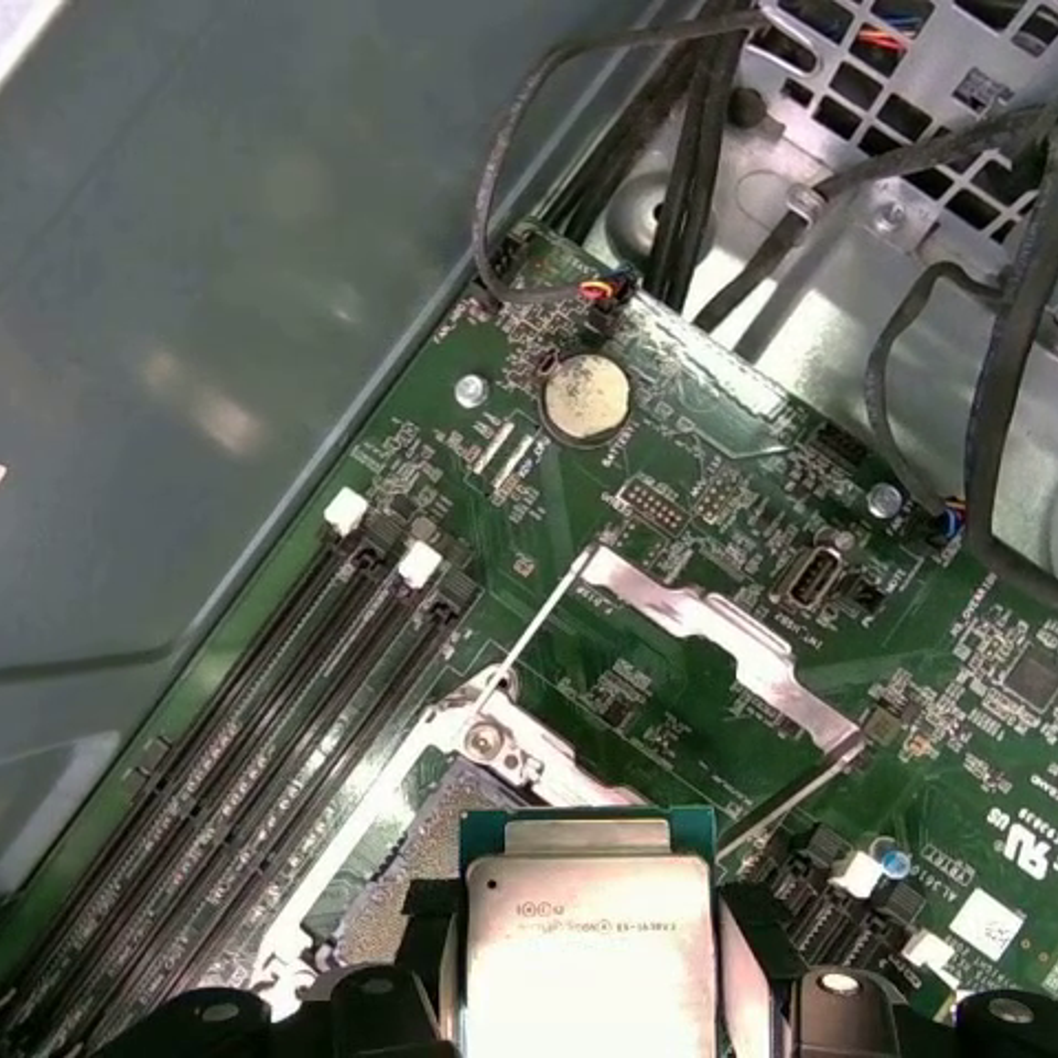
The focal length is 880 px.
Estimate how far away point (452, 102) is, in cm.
15.1
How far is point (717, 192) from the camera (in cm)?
23.0
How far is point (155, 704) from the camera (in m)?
0.21
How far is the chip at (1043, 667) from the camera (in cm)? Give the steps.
Physical size: about 1.3 cm
Opposite edges: (1023, 697), (1054, 652)
Apparent size = sqrt((1054 - 1023)^2 + (697 - 652)^2) = 55 px
Distance = focal length * physical size / apparent size = 880 * 1.3 / 55 = 20.8 cm
